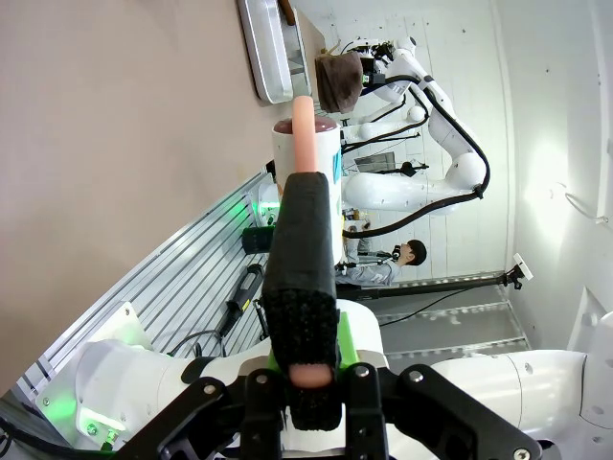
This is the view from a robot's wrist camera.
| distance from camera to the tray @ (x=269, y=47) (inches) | 35 |
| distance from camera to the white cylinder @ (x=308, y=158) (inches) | 6 |
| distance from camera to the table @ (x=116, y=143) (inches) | 13 |
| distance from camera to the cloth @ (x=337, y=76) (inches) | 31 |
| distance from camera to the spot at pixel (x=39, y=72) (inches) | 8 |
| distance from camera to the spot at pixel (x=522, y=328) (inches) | 134 |
